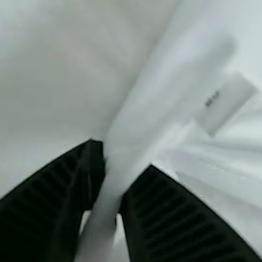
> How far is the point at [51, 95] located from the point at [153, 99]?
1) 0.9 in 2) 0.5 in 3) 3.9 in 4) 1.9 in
4)
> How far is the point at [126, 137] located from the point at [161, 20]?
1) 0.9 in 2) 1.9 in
2)
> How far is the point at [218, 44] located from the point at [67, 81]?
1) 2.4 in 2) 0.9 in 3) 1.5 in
1)
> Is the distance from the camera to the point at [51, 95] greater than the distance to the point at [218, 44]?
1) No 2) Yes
2)
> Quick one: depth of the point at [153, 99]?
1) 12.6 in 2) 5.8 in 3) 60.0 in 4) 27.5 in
2)
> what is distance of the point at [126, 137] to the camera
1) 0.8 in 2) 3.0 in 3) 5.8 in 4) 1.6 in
3)
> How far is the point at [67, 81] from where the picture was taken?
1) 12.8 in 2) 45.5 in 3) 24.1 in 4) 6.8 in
4)
